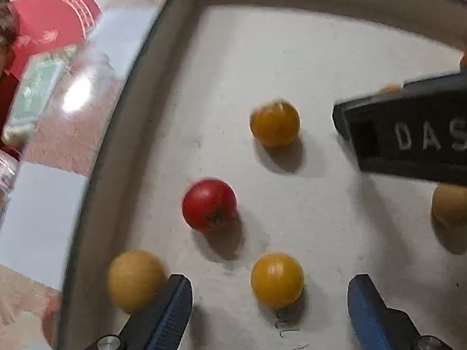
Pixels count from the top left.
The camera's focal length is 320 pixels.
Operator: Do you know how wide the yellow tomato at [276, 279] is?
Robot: 20 millimeters
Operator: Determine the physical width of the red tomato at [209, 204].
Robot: 22 millimeters
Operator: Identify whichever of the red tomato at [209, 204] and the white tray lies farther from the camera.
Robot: The white tray
